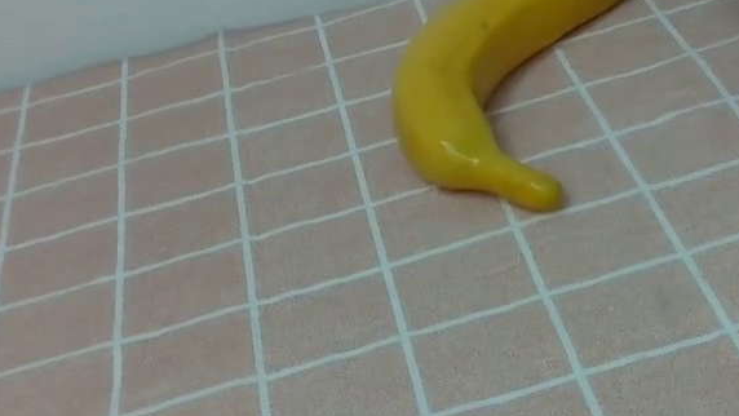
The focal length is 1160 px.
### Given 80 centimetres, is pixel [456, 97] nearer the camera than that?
Yes.

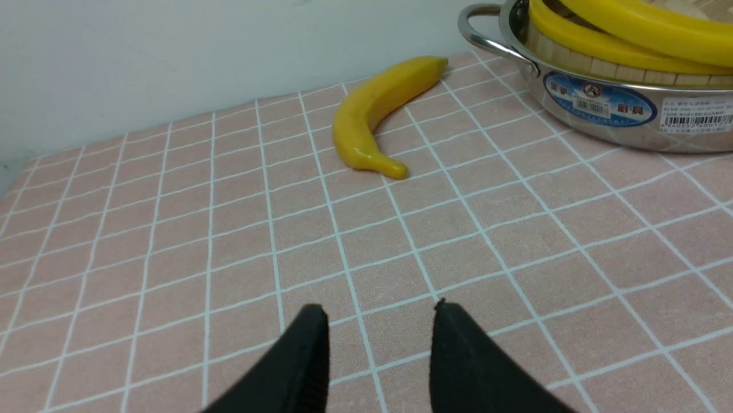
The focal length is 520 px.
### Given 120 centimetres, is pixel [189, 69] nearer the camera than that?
Yes.

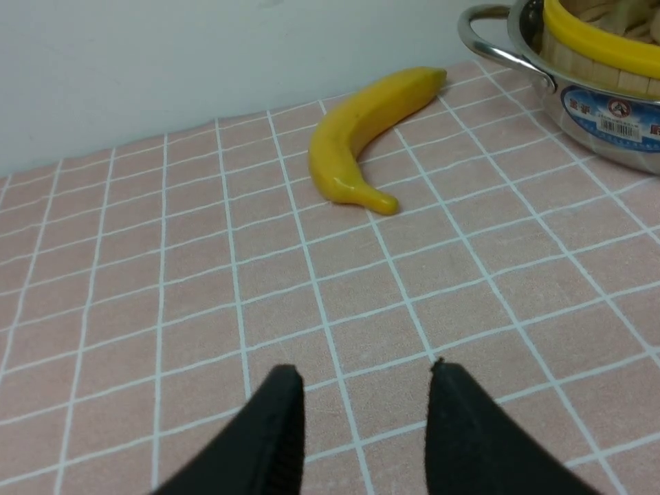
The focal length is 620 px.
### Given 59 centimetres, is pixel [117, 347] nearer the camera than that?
Yes.

